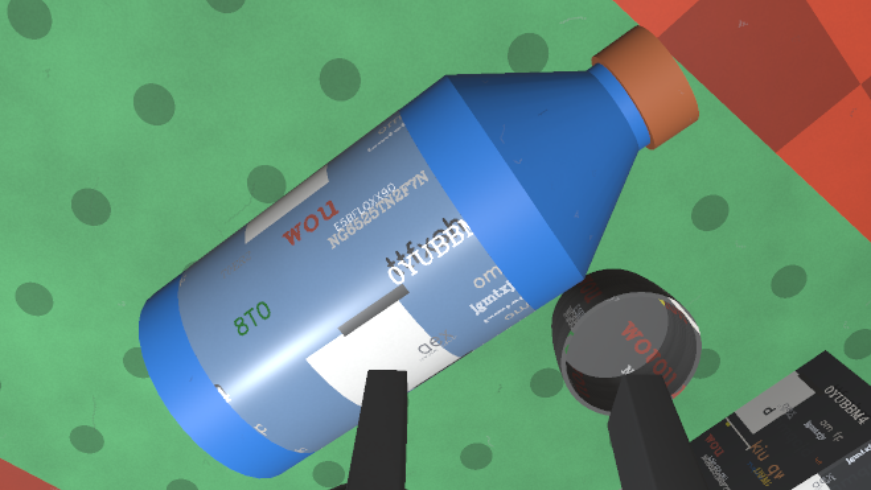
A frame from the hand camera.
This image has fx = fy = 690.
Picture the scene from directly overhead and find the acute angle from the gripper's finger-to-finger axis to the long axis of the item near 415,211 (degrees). Approx. 37 deg.
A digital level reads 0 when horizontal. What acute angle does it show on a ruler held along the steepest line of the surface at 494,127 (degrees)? Approx. 51 deg.
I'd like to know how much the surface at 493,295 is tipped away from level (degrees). Approx. 22 deg.
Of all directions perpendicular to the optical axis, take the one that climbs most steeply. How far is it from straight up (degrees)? Approx. 71 deg.
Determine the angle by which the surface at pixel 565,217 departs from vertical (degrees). Approx. 54 deg.
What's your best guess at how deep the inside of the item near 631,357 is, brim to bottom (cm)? Approx. 2.1 cm.
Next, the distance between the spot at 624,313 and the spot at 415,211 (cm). Approx. 10.8 cm.
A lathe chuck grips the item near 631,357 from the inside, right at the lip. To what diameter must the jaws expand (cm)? Approx. 4.3 cm.
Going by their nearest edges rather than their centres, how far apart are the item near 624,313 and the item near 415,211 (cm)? Approx. 1.7 cm.
